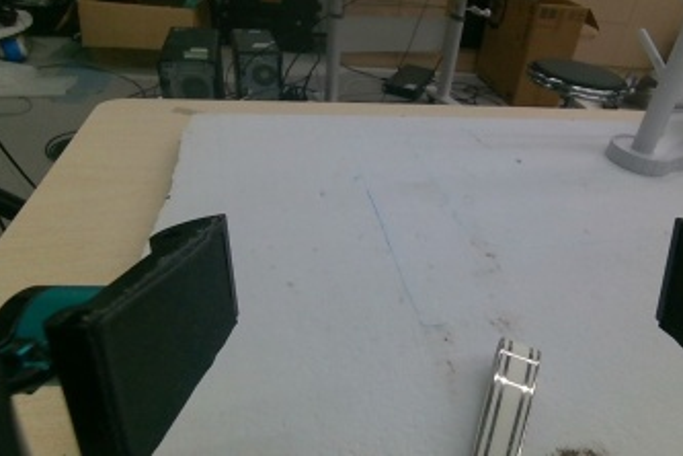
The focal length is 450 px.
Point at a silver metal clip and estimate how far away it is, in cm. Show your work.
Position in the image: (507, 399)
Opposite edges: (486, 395), (530, 405)
Span in pixels = √((530 − 486)² + (405 − 395)²) = 45 px
Physical span ≈ 1.7 cm
Depth = focal length × physical span ÷ span in pixels = 450 × 1.7 ÷ 45 = 17.0 cm
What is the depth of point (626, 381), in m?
0.21
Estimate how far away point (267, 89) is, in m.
1.61
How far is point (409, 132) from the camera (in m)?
0.41
